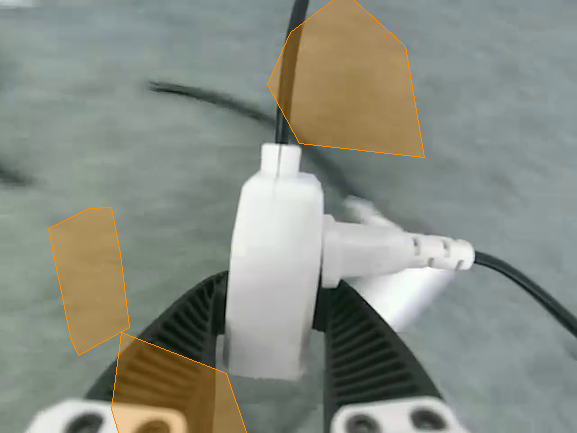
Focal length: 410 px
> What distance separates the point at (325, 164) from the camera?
226 mm
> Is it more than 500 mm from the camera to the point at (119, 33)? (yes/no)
No
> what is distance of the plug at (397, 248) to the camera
126 mm
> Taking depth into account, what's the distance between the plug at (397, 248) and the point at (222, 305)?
55 mm
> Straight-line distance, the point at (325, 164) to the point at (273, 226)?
123 mm
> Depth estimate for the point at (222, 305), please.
116 mm
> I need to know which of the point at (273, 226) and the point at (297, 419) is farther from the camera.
The point at (297, 419)
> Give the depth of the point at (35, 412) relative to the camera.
190 mm
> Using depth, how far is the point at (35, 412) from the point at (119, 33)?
186 mm
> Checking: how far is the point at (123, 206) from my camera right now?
202 mm
